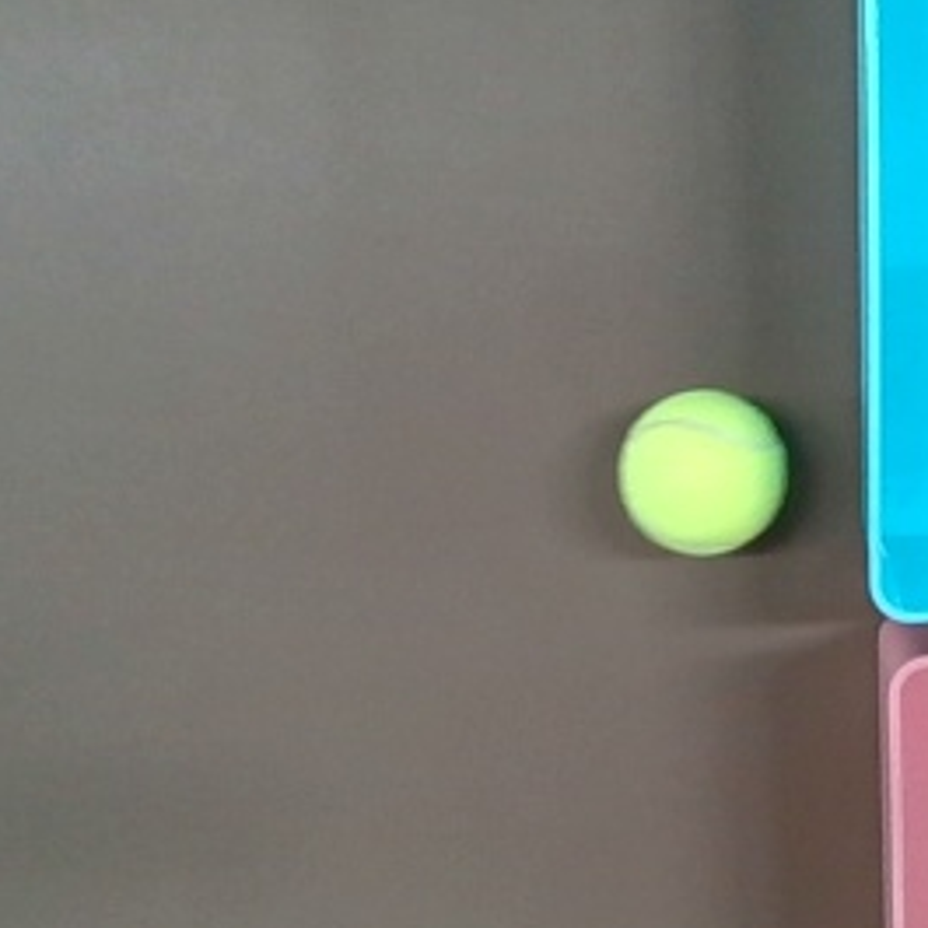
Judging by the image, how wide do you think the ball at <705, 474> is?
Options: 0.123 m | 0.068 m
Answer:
0.068 m
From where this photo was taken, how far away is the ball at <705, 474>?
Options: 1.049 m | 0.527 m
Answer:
0.527 m
